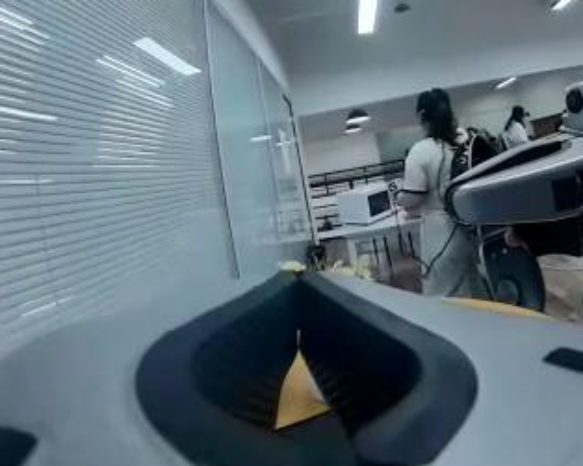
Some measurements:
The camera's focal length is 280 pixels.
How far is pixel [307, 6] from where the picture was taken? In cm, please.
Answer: 298 cm from the camera.
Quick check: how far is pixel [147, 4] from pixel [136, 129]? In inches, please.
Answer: About 21 in apart.
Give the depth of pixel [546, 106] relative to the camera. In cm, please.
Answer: The camera is 488 cm from pixel [546, 106].
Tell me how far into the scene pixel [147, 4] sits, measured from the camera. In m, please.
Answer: That's 0.75 m.
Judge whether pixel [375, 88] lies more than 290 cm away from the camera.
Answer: Yes.
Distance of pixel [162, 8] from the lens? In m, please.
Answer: It's about 0.84 m away.
